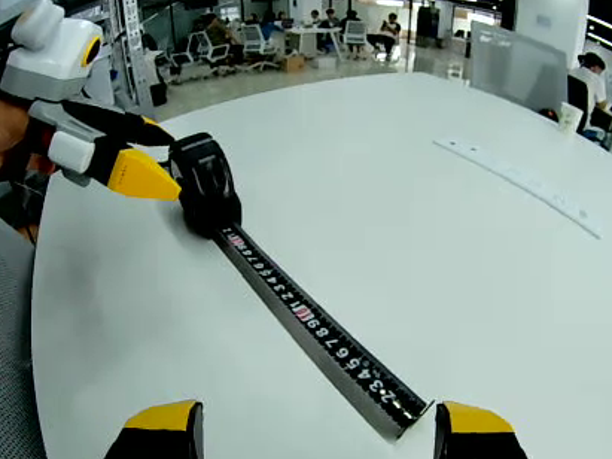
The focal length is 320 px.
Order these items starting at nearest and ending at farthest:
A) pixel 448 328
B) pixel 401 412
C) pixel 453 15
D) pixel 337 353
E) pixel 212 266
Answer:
pixel 401 412 → pixel 337 353 → pixel 448 328 → pixel 212 266 → pixel 453 15

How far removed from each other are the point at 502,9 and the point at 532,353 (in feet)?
19.486

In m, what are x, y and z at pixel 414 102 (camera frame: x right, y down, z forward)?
(0.239, -0.289, 0.637)

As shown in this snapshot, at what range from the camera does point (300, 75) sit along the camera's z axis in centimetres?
406.6

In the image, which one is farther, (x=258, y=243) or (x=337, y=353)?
(x=258, y=243)

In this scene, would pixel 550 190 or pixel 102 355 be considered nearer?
pixel 102 355

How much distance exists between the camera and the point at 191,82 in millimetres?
4304

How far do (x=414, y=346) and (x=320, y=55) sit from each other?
5.274 m

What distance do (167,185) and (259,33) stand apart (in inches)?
207.40

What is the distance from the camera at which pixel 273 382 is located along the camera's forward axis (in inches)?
6.97

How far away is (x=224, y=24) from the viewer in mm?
4497

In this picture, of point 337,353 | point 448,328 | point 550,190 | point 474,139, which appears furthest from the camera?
point 474,139

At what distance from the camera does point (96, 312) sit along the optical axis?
0.720 ft

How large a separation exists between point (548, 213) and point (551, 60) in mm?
1019

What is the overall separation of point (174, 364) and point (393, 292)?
16.7 cm

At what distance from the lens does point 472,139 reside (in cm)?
47.7

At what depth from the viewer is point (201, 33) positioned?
4.380 m

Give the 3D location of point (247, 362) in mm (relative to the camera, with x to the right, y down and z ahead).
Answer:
(-38, 85, 188)

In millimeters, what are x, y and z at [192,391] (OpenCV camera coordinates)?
(-73, 100, 171)

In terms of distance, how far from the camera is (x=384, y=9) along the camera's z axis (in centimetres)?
477.8

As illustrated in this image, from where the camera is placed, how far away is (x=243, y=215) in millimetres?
312

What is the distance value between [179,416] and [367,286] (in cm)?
17.7

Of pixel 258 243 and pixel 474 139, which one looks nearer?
pixel 258 243
